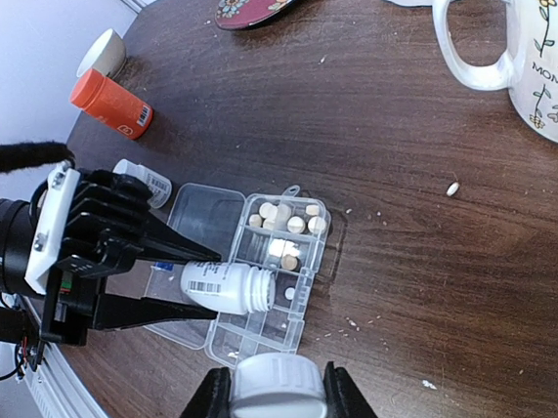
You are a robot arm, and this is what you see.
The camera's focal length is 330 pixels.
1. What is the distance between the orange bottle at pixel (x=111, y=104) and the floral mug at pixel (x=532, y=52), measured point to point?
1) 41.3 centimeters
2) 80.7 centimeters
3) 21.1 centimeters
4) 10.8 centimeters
1
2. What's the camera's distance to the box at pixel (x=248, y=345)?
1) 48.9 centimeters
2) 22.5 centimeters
2
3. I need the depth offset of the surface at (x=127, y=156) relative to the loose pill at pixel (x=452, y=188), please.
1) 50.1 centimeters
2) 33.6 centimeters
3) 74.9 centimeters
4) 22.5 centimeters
4
